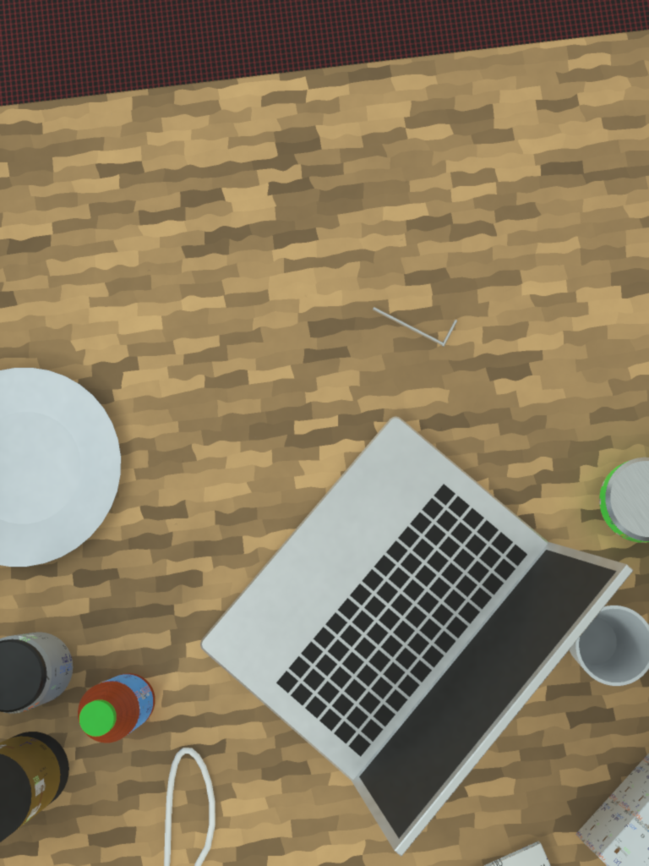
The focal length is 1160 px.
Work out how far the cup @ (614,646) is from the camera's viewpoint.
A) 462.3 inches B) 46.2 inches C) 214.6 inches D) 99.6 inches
B

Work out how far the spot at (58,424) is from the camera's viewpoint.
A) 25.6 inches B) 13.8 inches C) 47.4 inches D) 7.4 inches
C

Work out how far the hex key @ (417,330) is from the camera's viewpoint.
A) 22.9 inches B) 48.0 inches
B

